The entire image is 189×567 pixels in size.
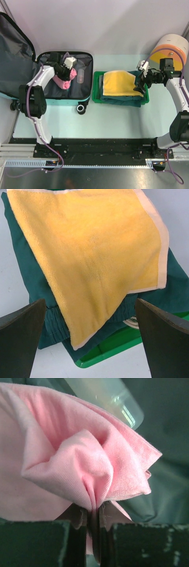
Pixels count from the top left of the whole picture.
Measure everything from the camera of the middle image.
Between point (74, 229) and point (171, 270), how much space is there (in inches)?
7.39

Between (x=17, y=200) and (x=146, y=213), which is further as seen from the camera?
(x=146, y=213)

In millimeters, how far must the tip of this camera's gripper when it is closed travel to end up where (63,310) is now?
79

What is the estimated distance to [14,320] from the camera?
0.090 metres

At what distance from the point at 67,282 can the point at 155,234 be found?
6.58 inches

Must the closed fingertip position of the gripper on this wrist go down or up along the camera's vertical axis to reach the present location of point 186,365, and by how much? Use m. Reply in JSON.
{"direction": "down", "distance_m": 0.020}

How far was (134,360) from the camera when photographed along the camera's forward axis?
33.4 cm

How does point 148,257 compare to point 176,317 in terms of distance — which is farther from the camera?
point 148,257

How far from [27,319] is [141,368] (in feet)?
1.033

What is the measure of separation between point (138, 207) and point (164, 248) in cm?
8.2

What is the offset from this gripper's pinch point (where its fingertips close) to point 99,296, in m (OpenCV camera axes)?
(0.012, 0.003, 0.107)

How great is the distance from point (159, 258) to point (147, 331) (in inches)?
7.34

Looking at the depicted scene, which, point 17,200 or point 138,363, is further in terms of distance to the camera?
point 138,363

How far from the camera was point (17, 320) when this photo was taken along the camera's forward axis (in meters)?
0.092

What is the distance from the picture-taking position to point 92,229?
10.38 inches

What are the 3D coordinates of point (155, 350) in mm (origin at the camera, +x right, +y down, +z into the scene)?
(41, 46, 105)

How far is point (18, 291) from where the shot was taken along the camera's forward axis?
0.326m

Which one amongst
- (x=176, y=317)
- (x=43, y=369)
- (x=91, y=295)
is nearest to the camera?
(x=176, y=317)

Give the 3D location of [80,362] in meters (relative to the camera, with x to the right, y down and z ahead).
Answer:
(-0.025, 0.134, 0.261)

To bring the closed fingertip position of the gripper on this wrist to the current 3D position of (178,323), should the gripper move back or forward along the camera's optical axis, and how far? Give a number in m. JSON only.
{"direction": "back", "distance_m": 0.062}

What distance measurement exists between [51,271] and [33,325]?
4.56 inches

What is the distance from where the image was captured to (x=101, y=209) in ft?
0.860

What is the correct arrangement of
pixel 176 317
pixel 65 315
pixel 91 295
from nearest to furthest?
pixel 176 317 < pixel 65 315 < pixel 91 295

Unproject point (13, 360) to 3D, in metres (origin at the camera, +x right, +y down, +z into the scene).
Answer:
(-0.047, 0.045, 0.088)

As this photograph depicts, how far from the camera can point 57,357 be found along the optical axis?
31.8cm

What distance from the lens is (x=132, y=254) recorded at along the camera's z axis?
0.865 feet

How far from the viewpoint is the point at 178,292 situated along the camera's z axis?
28.2 centimetres
